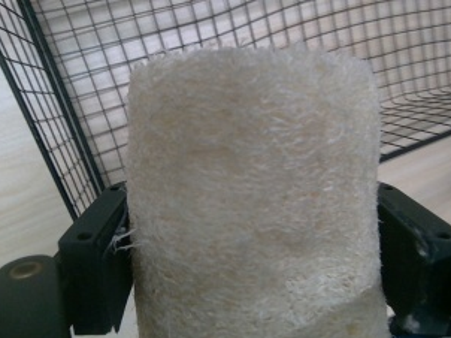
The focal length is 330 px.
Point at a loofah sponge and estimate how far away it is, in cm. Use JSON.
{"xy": [254, 120], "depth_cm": 6.1}
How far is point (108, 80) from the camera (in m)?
0.212
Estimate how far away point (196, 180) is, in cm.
6.5
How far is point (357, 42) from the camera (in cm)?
25.6
